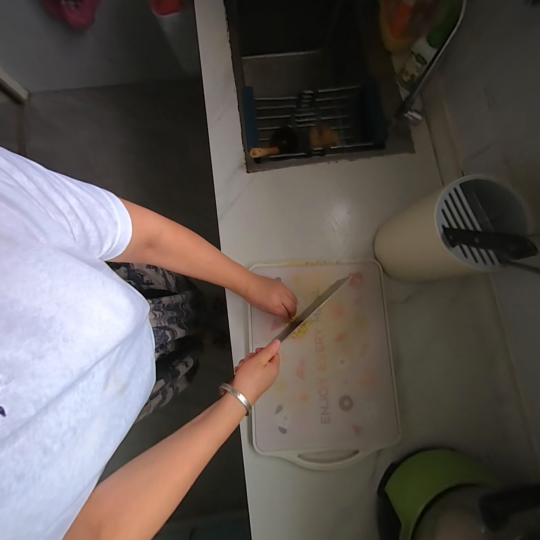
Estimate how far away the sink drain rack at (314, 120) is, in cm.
65.8
